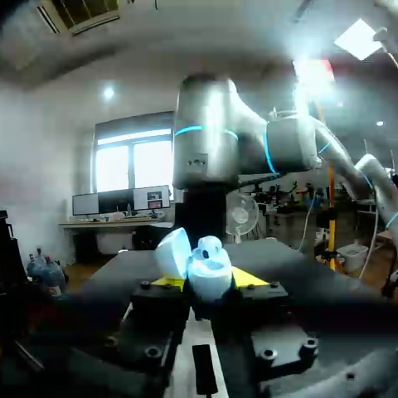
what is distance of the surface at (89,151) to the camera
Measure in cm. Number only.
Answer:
274.5
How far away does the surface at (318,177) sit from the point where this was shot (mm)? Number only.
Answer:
2742
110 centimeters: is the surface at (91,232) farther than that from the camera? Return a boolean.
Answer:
true
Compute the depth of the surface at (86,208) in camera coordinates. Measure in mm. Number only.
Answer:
2409
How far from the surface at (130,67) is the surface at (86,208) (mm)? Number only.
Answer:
2176
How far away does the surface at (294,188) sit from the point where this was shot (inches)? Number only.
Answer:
96.5
